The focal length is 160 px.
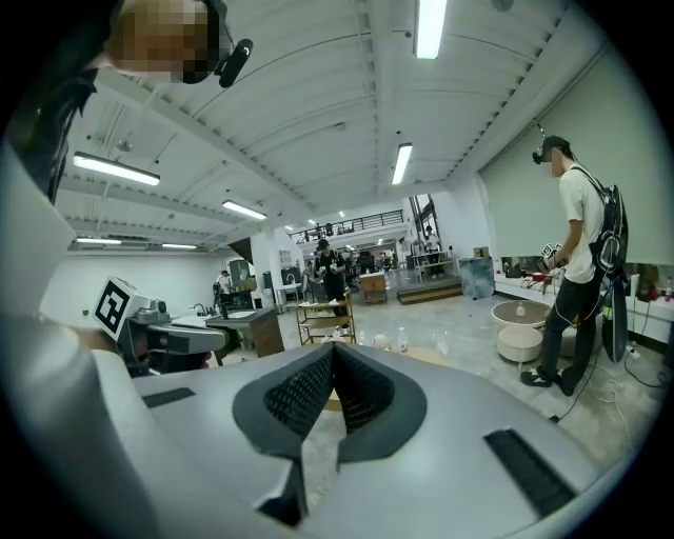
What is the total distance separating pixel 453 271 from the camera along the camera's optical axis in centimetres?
405.7

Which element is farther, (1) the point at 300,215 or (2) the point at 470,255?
(1) the point at 300,215

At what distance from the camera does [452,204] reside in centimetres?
349.0

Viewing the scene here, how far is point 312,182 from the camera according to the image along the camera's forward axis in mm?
2994

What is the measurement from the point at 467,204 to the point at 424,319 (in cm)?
279.6

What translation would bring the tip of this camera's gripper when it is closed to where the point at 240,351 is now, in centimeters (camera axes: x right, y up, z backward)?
(-130.4, -107.5, -169.2)

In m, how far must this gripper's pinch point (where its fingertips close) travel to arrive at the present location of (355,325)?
2.88

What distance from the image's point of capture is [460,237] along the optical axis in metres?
3.46

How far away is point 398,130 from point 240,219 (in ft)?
13.59

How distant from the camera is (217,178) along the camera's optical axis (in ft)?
6.74

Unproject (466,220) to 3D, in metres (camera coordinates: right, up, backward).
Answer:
(3.031, 1.110, -3.115)

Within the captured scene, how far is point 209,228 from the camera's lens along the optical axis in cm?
392.1

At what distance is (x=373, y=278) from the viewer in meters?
3.81

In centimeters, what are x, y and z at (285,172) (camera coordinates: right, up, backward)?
(-90.9, 165.0, -245.1)

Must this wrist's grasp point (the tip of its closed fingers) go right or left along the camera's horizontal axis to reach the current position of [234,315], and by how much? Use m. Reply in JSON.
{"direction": "left", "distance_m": 1.214}

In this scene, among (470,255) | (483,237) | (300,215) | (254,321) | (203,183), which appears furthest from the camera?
(300,215)

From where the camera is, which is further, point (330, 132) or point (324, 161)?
point (324, 161)

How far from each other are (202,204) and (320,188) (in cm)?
260.8

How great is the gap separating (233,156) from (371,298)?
12.834ft

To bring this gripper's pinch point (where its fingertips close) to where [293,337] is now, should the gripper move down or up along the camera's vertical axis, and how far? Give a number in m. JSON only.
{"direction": "down", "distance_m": 1.175}

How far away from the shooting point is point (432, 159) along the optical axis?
2.55m

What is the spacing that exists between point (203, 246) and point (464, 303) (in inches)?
294.88

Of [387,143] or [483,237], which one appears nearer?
[387,143]

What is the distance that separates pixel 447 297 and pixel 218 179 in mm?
5064

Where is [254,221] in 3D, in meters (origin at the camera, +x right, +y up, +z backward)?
(-2.494, 1.356, -4.319)

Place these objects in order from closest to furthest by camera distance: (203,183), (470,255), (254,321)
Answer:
(254,321) → (203,183) → (470,255)

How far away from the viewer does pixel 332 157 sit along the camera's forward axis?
231.0 cm
